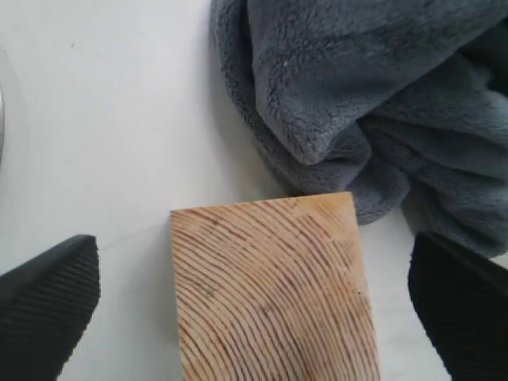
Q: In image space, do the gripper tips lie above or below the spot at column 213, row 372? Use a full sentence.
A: The gripper tips appear above the spot at column 213, row 372 in the photo.
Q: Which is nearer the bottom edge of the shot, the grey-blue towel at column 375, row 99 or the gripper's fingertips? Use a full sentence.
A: The gripper's fingertips are closer to the bottom edge than the grey-blue towel at column 375, row 99.
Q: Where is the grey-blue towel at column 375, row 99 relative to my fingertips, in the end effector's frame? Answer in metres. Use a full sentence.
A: In gripper coordinates, the offset from the fingertips to the grey-blue towel at column 375, row 99 is 0.055 metres right, 0.040 metres up and 0.080 metres forward.
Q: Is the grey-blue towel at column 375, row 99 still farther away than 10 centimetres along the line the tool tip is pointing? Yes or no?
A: No.
